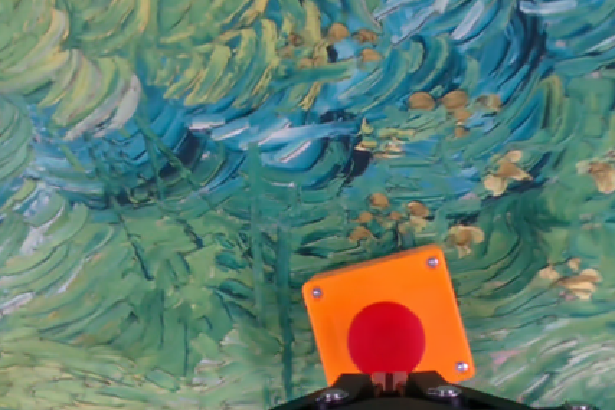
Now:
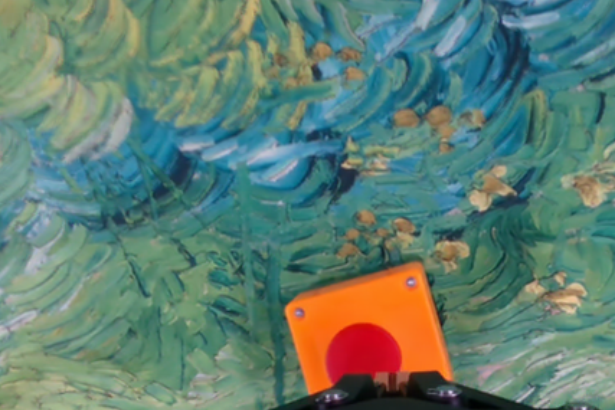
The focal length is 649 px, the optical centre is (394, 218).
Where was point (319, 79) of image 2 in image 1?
[334, 60]
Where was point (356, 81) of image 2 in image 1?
[372, 63]
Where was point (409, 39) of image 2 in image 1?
[427, 22]
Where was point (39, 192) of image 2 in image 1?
[38, 169]
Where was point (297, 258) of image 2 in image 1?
[308, 241]
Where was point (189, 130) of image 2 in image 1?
[199, 109]
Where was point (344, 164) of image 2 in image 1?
[358, 146]
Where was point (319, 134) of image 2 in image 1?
[332, 115]
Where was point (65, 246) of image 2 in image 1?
[64, 226]
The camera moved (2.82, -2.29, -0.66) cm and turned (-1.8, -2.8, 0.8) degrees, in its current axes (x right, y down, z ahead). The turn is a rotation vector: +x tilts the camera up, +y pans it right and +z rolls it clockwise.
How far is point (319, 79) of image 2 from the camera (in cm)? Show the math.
Same point in image 1: (334, 60)
Lens distortion: small
With the camera's turn undone = (334, 60) rotated by (1.8, 2.8, -0.8) degrees = (363, 39)
Disparity in x = 363 - 319 = 44 px
Pixels from centre = 363 - 394 = -31 px
Depth = (focal length * move right - pixels from centre * move ahead) / disparity = (649 * 2.82 - (-31) * (-0.66)) / 44 = (1830.18 - 20.46) / 44 = 1809.72 / 44 = 41.1 cm
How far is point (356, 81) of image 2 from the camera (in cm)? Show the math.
Same point in image 1: (372, 63)
Lens distortion: small
With the camera's turn undone = (372, 63) rotated by (1.8, 2.8, -0.8) degrees = (401, 41)
Disparity in x = 401 - 356 = 45 px
Pixels from centre = 401 - 394 = 7 px
Depth = (focal length * move right - pixels from centre * move ahead) / disparity = (649 * 2.82 - 7 * (-0.66)) / 45 = (1830.18 - (-4.62)) / 45 = 1834.8 / 45 = 40.8 cm
